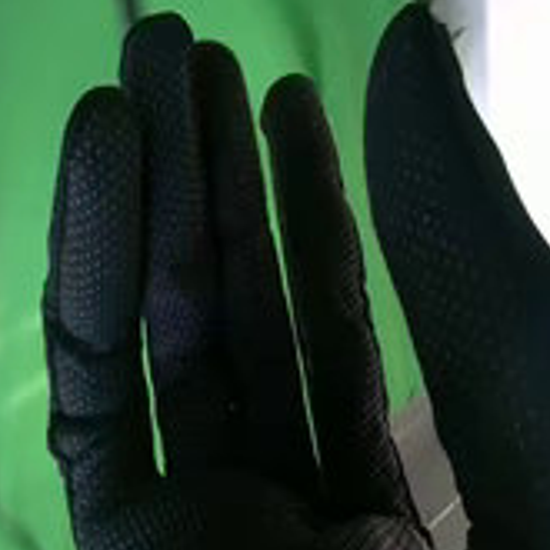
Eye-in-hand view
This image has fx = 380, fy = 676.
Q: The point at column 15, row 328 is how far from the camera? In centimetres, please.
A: 106.7 centimetres, roughly.
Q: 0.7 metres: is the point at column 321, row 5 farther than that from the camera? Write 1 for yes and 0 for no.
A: 1
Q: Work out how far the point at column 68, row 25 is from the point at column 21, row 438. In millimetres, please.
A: Approximately 700 millimetres.
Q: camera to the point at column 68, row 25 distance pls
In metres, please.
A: Depth: 1.033 metres.
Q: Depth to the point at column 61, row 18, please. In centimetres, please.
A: Depth: 102.5 centimetres.
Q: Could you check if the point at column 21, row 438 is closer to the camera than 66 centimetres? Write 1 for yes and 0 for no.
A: 0
